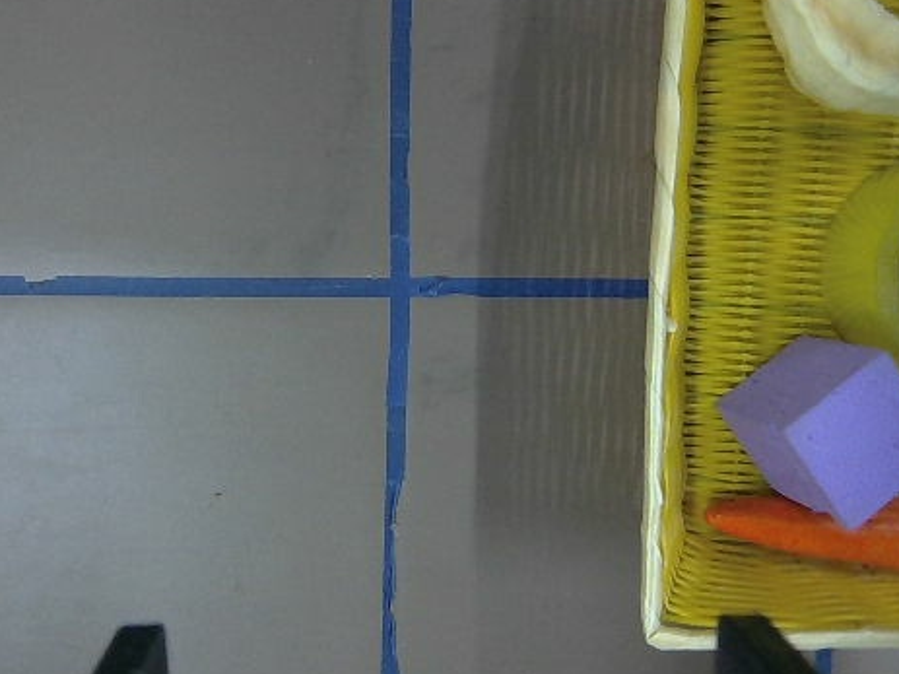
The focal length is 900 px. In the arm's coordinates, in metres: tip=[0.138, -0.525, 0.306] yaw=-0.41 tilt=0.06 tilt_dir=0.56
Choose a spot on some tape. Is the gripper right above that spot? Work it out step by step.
Tape: pixel (884, 220)
Where the gripper would land: (379, 395)
Offset right in the picture ≈ 0.233 m
Offset up in the picture ≈ 0.081 m
Picture right, in the arm's axes = (cos(yaw), sin(yaw)) = (cos(-0.41), sin(-0.41)) = (0.917, -0.399)
Picture up, in the arm's axes = (-sin(yaw), cos(yaw)) = (0.399, 0.917)
Move = offset right × picture right + offset up × picture up = 0.233 × (0.917, -0.399) + 0.081 × (0.399, 0.917) = (0.246, -0.019) m
Target = tip + move = (0.138, -0.525) + (0.246, -0.019) = (0.384, -0.544) m
Length of the move = √(0.246² + (-0.019)²) = 0.247 m
Lined up (within 0.02 m)? 0.247 ≥ 0.02, so no
